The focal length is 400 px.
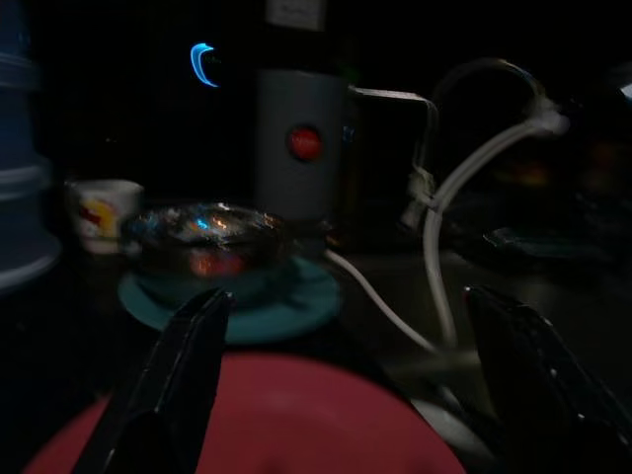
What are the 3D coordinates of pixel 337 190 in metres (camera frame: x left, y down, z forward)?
(-0.024, -0.060, 0.571)

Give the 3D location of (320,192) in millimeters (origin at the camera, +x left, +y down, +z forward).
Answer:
(0, -55, 544)

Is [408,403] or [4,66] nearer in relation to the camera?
[408,403]

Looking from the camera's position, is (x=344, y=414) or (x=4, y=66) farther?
(x=4, y=66)

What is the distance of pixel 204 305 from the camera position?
93mm

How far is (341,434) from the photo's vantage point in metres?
0.252

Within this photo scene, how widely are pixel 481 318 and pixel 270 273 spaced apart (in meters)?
0.306

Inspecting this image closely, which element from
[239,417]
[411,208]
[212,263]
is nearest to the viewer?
[239,417]

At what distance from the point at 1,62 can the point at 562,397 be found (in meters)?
0.467

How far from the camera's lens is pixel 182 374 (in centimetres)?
7.3

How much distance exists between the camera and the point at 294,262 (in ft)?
1.656

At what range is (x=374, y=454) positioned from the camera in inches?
9.32

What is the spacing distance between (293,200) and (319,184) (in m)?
0.041

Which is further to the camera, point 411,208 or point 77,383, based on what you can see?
point 411,208

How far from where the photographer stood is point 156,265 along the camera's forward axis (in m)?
0.346

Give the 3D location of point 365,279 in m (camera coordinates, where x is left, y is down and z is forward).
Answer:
(-0.069, 0.072, 0.607)

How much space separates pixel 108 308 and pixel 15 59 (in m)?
0.245

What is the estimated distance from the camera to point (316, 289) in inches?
17.35

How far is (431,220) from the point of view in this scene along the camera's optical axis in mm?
555

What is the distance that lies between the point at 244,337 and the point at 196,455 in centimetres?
27.0

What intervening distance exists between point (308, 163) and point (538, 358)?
0.467 meters

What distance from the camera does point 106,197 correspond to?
487mm

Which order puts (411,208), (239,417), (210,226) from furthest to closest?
(411,208) → (210,226) → (239,417)
